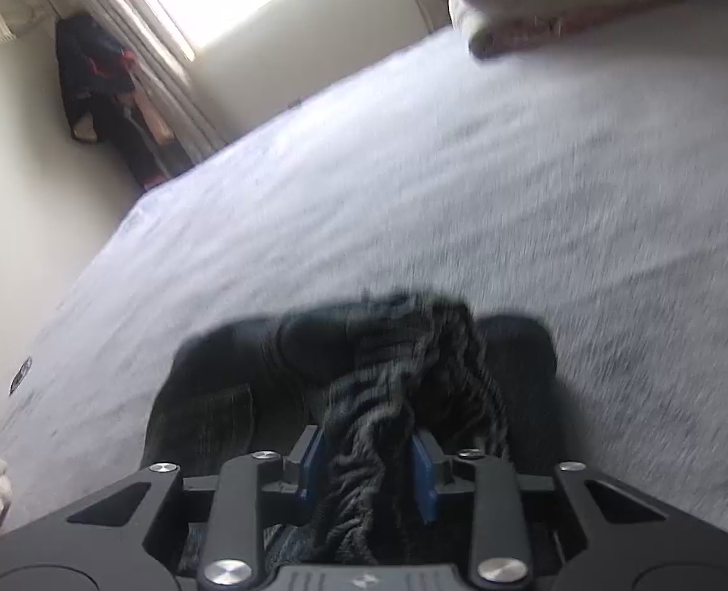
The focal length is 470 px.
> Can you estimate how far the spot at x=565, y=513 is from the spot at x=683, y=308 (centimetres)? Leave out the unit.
21.6
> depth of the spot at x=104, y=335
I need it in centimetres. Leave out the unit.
76.7
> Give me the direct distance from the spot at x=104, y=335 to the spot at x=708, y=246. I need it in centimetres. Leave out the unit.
88.6
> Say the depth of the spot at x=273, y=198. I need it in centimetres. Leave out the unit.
79.7
